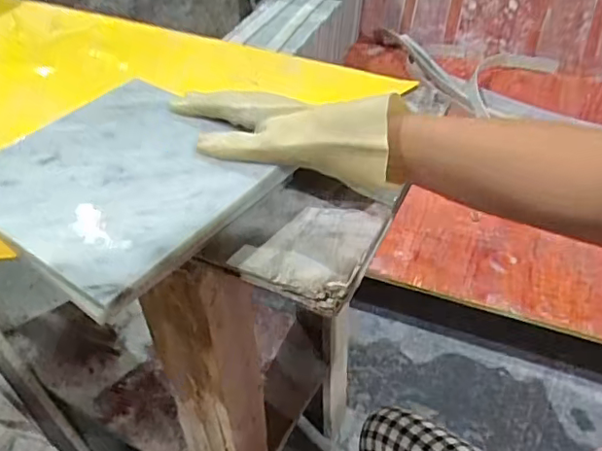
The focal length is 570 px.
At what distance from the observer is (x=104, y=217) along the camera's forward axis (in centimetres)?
39.9

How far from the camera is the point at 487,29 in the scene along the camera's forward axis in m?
1.913

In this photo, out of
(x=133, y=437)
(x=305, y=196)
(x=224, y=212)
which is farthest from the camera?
(x=133, y=437)

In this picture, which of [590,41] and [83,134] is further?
[590,41]

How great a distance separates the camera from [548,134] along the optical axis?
5.135ft

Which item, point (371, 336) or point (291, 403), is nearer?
point (291, 403)

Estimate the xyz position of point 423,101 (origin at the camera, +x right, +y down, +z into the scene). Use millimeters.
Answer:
(125, -127, 581)

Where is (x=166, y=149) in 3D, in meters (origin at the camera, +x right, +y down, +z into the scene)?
(-0.110, -0.062, 0.463)

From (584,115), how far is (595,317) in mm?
888

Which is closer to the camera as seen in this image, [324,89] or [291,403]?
[324,89]

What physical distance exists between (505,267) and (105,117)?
893 millimetres

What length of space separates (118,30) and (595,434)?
114.4cm

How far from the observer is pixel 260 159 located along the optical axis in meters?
0.439

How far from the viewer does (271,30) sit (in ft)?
5.357

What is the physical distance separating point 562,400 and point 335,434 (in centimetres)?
49.3

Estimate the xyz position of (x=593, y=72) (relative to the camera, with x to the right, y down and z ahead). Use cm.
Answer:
(91.2, -47.7, 177.3)

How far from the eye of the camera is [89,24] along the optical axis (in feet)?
2.270

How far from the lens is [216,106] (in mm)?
472

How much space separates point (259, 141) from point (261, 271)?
99 mm

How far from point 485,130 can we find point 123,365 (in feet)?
3.737

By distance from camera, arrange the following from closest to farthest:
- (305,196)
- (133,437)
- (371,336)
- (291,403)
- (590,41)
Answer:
(305,196), (133,437), (291,403), (371,336), (590,41)

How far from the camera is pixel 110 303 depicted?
349 mm

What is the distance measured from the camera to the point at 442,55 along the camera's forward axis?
191.0cm
